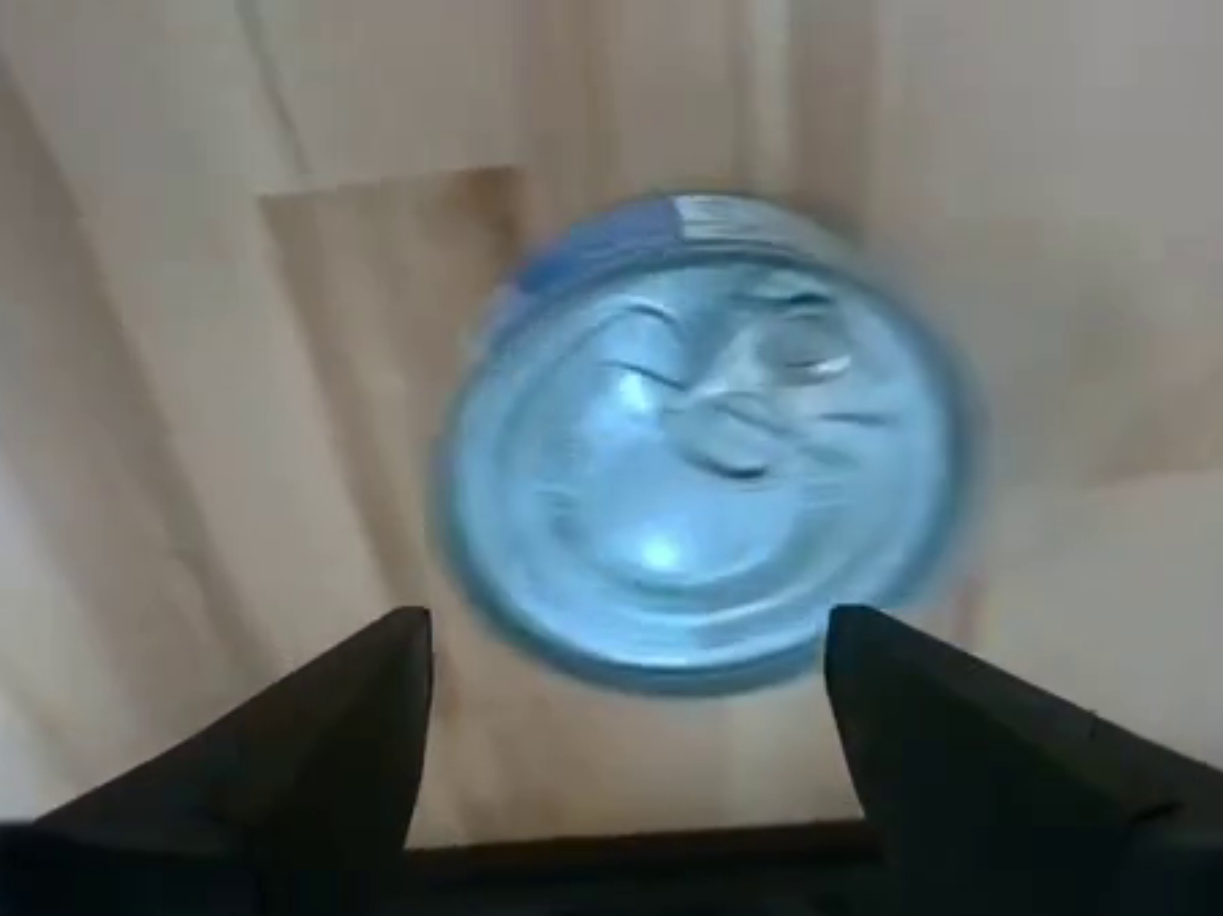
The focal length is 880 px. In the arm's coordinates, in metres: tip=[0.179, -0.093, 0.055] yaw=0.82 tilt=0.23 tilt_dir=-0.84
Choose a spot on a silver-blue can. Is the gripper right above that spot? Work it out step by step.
Silver-blue can: at (697, 433)
Where the gripper would land: (625, 436)
Error right in the image ~ 0.012 m
Error up in the image ~ 0.000 m
Image right, in the arm's axes = (cos(yaw), sin(yaw)) = (cos(0.82), sin(0.82)) = (0.682, 0.731)
Image up, in the arm's axes = (-sin(yaw), cos(yaw)) = (-0.731, 0.682)
Move = error right * image right + error up * image up = 0.012 * (0.682, 0.731) + 0.000 * (-0.731, 0.682) = (0.008, 0.009) m
Target = tip + move = (0.179, -0.093) + (0.008, 0.009) = (0.187, -0.084) m
Length of the move = sqrt(0.008**2 + 0.009**2) = 0.012 m
Lined up (within 0.02 m)? 0.012 < 0.02, so yes
